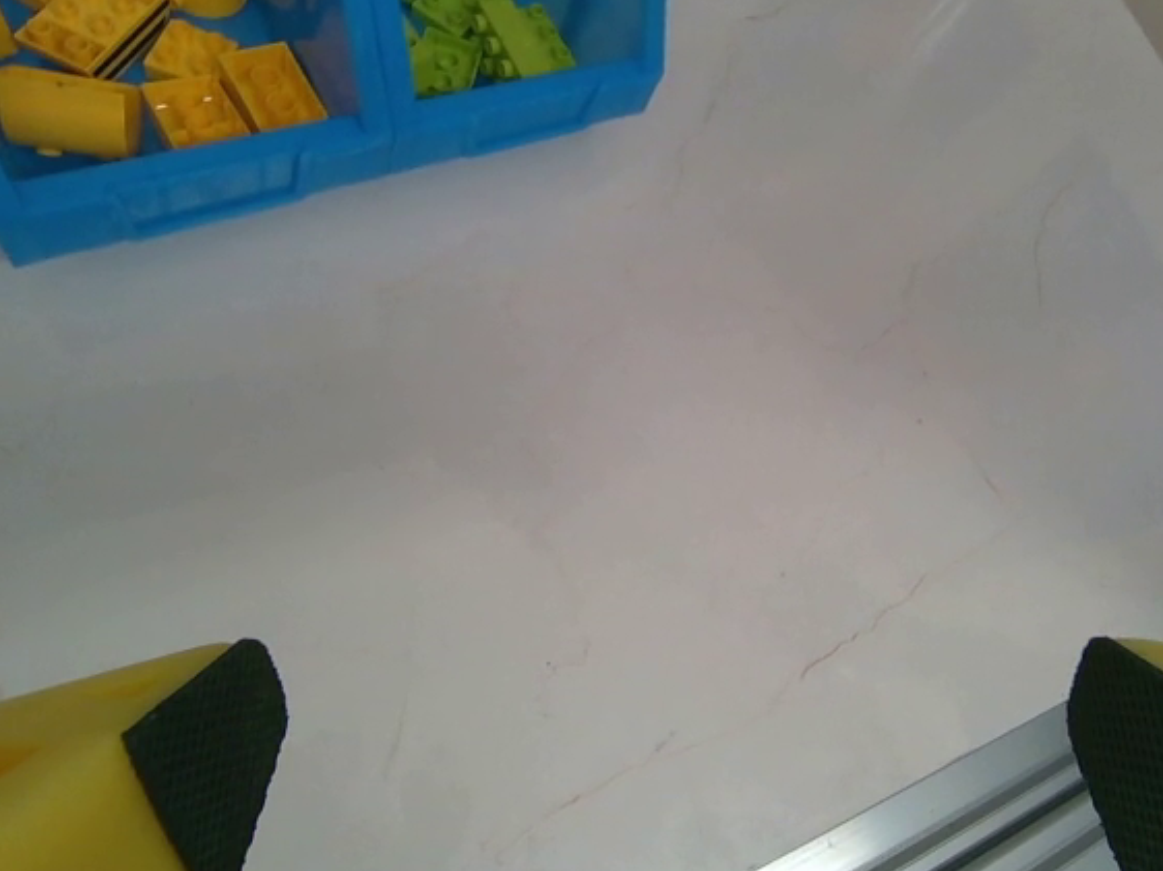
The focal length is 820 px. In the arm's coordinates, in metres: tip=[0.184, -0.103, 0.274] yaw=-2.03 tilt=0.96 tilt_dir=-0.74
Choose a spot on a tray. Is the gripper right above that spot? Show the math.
Tray: at (534, 92)
Going straight down, the gripper lands at: (427, 749)
Error right in the image ≈ 0.011 m
Error up in the image ≈ 0.289 m
Image right, in the arm's axes = (cos(yaw), sin(yaw)) = (cos(-2.03), sin(-2.03)) = (-0.443, -0.896)
Image up, in the arm's axes = (-sin(yaw), cos(yaw)) = (0.896, -0.443)
Move = error right * image right + error up * image up = 0.011 * (-0.443, -0.896) + 0.289 * (0.896, -0.443) = (0.254, -0.138) m
Goal = tip + move = (0.184, -0.103) + (0.254, -0.138) = (0.438, -0.241) m
Length of the move = sqrt(0.254^2 + (-0.138)^2) = 0.289 m
Lined up (within 0.02 m)? 0.289 >= 0.02, so no
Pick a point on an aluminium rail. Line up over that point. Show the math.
Aluminium rail: at (1072, 816)
Going straight down, the gripper lands at: (427, 749)
Error right in the image ≈ 0.321 m
Error up in the image ≈ -0.031 m
Image right, in the arm's axes = (cos(yaw), sin(yaw)) = (cos(-2.03), sin(-2.03)) = (-0.443, -0.896)
Image up, in the arm's axes = (-sin(yaw), cos(yaw)) = (0.896, -0.443)
Move = error right * image right + error up * image up = 0.321 * (-0.443, -0.896) + (-0.031) * (0.896, -0.443) = (-0.170, -0.274) m
Goal = tip + move = (0.184, -0.103) + (-0.170, -0.274) = (0.014, -0.377) m
Length of the move = sqrt((-0.170)^2 + (-0.274)^2) = 0.322 m
Lined up to begin with (within 0.02 m)? 0.322 >= 0.02, so no
